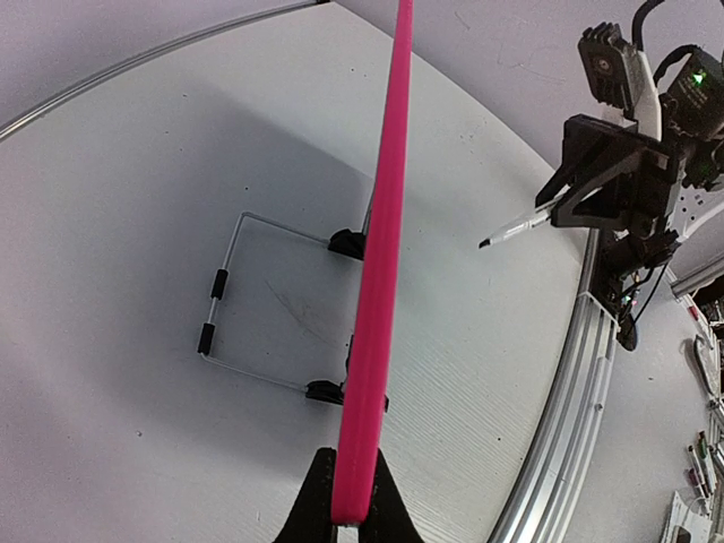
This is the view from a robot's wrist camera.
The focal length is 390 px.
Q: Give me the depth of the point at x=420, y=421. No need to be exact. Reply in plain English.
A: It's roughly 352 millimeters from the lens.
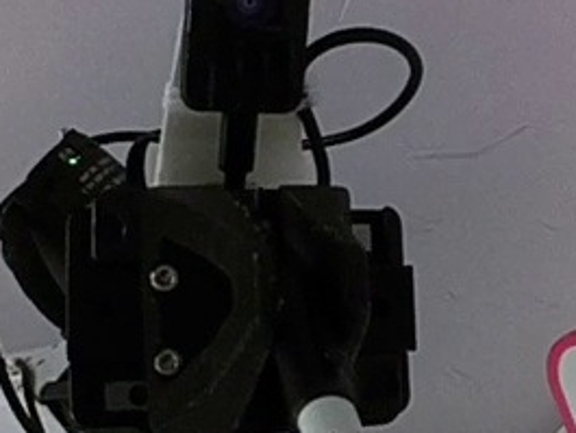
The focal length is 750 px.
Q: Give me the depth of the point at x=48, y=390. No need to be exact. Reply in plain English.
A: It's roughly 357 millimeters from the lens.
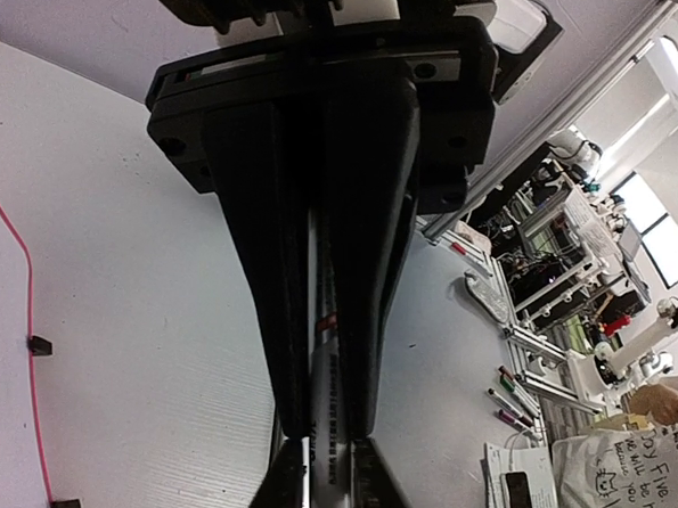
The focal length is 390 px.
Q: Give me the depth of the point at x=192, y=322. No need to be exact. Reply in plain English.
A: It's roughly 430 millimeters from the lens.
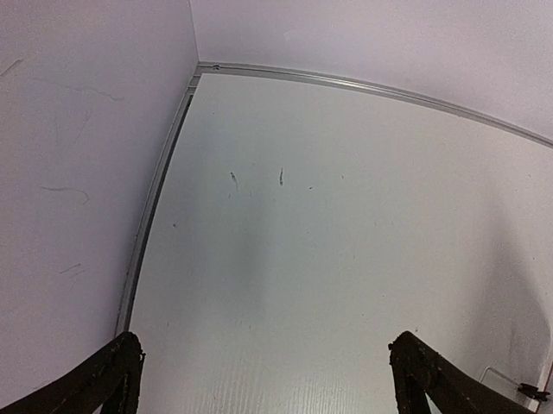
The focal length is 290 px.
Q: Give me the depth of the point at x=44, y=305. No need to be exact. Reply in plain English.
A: It's roughly 184 millimeters from the lens.
